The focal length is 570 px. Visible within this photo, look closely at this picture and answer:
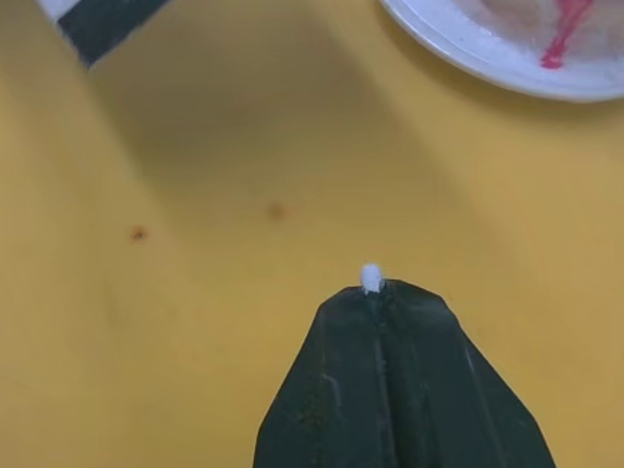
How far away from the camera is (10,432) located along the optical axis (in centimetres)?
12.1

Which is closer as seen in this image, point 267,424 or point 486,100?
point 267,424

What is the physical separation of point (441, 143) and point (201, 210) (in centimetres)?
7.9

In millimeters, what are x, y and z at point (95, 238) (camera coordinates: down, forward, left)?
(1, 145, 55)

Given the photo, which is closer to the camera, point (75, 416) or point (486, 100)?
point (75, 416)

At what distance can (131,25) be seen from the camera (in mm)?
116

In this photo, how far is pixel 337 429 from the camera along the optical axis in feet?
0.204

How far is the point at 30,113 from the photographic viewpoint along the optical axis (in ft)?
0.533

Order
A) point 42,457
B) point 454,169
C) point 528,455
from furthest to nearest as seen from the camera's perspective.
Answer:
point 454,169 → point 42,457 → point 528,455

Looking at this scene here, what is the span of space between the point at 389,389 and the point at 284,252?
0.082m

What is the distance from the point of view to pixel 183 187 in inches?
6.13

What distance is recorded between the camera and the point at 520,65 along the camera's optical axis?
18.0 centimetres

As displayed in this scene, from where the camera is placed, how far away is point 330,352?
73mm

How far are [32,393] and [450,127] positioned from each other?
140 mm

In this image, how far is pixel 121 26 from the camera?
11.6 centimetres

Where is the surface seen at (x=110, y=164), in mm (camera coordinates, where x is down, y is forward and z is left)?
(-19, 157, 56)

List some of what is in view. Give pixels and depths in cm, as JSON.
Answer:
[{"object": "tiny white-tipped match", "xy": [371, 277], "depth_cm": 10.1}]
